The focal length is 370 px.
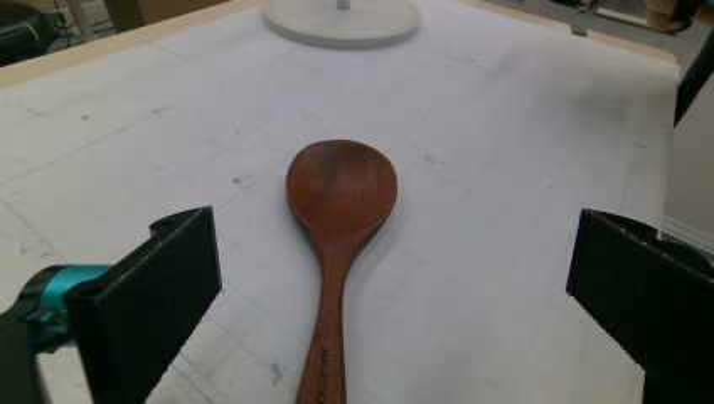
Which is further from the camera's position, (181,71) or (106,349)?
(181,71)

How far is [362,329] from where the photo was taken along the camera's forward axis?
188mm

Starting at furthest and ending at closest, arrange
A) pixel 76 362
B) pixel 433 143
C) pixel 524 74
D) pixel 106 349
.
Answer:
1. pixel 524 74
2. pixel 433 143
3. pixel 76 362
4. pixel 106 349

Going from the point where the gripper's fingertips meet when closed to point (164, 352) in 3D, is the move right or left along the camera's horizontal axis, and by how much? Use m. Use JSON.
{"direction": "left", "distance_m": 0.048}

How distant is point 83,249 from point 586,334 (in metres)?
0.28

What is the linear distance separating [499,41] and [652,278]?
0.49m

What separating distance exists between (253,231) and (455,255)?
12.6cm

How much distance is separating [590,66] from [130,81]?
1.680 ft

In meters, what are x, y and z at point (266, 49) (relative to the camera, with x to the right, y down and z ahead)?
(-0.102, -0.173, 0.412)

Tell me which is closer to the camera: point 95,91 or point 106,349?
point 106,349

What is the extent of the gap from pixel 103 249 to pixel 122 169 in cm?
7.4

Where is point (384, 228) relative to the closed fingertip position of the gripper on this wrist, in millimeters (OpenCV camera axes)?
(8, 9, 124)

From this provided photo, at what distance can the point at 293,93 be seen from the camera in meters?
0.35

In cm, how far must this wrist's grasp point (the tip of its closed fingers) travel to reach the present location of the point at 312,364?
8.6

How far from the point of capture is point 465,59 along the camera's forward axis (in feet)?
1.41

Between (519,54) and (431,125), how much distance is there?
0.22 metres

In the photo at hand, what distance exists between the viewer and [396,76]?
388 mm

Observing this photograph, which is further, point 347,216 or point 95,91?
point 95,91

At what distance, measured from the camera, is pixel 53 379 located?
0.525 feet

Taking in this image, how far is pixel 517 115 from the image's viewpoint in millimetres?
350

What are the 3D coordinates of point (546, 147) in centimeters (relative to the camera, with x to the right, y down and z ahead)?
(16.4, -4.8, 31.6)

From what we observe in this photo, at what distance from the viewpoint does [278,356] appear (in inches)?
6.90

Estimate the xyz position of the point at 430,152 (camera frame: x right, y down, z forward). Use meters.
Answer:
(0.059, -0.041, 0.298)

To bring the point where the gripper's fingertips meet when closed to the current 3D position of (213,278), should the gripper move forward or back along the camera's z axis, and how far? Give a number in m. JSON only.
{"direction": "back", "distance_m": 0.020}

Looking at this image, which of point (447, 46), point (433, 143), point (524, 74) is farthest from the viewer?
point (447, 46)

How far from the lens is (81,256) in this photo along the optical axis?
0.675 feet

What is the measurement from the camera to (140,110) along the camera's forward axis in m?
0.31
